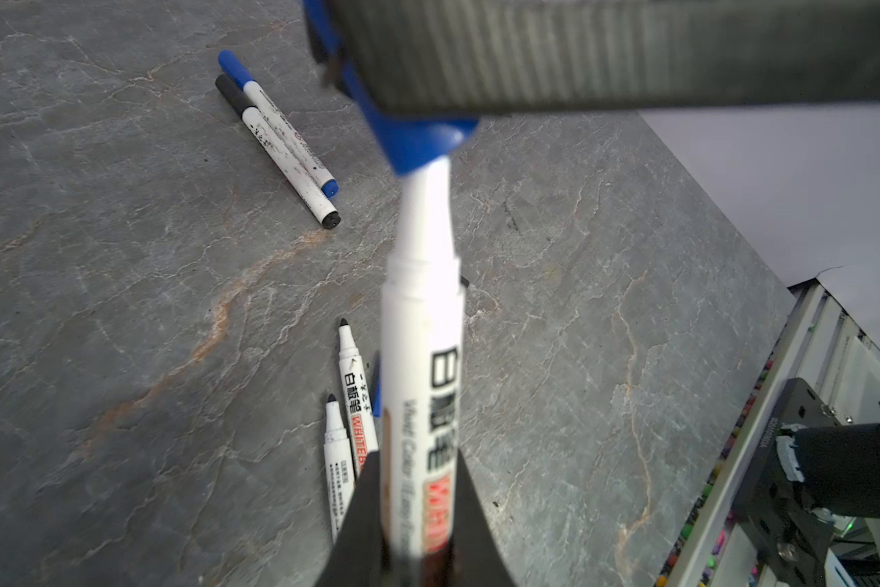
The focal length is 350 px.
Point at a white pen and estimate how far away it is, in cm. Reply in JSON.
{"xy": [325, 213], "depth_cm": 23.6}
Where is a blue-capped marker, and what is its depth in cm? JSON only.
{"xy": [234, 68], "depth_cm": 26.3}
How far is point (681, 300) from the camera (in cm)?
35.2
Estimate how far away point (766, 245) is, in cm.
49.3
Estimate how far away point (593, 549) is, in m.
0.217
